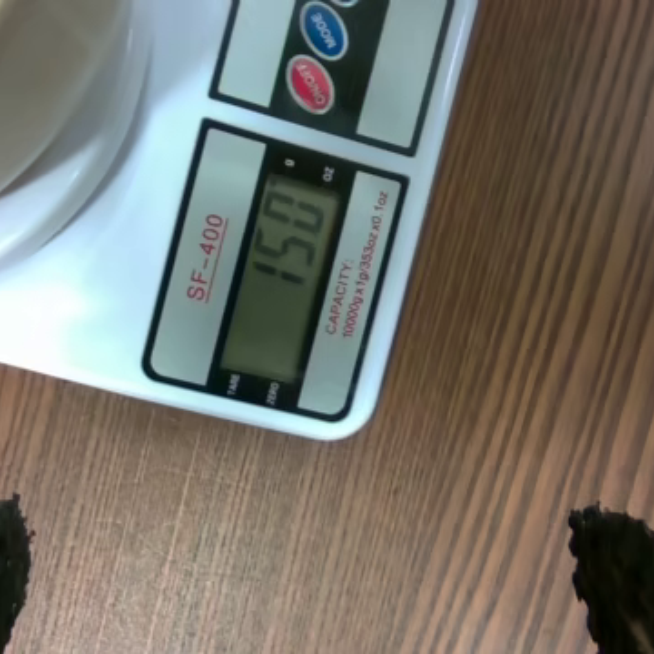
Measured from the camera, the scale @ (178,271) is 0.151 metres away.
The longest side of the display @ (297,224) is approximately 0.051 metres.
The span of the display @ (297,224) from edge to edge is 0.020 metres.
The distance of the display @ (297,224) from the scale @ (178,271) is about 0.033 metres.
